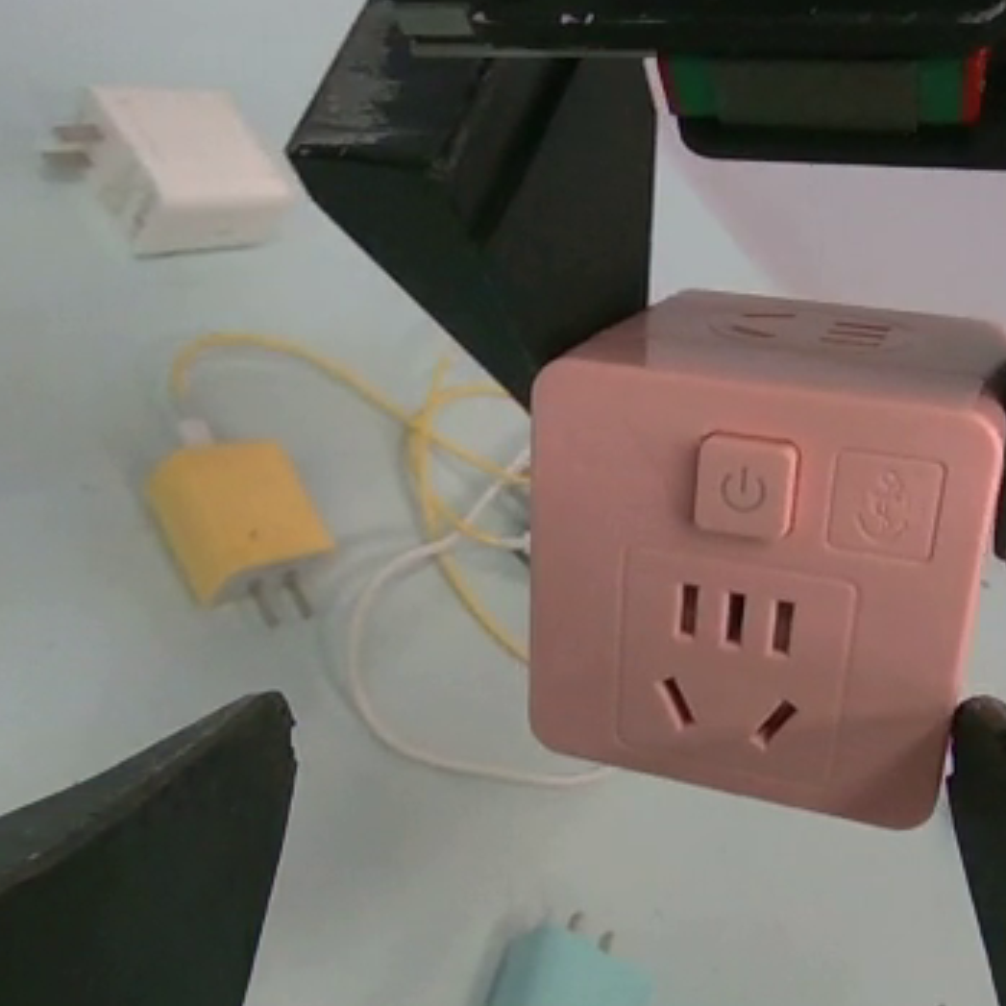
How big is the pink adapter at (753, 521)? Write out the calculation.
Real span: about 7.1 cm
Edges: (714, 786), (786, 301)
Span in pixels = sqrt((786 - 714)^2 + (786 - 301)^2) = 490 px
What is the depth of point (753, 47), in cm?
10.0
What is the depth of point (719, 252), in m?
0.70
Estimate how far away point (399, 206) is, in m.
0.13
